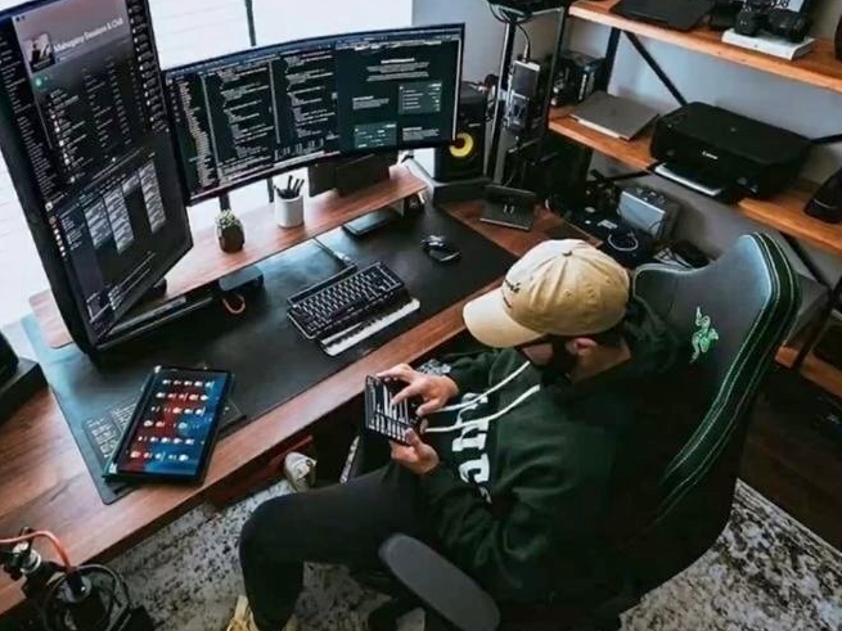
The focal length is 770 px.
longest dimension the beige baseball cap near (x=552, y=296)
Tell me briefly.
Best guess, 0.8 ft.
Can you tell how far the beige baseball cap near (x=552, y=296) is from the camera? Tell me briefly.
3.7 ft.
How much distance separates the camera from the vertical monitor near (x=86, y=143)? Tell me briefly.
Somewhere near 4.3 ft.
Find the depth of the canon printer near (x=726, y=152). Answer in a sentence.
I'd say 6.5 ft.
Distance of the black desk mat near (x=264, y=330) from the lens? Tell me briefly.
Estimated at 5.3 ft.
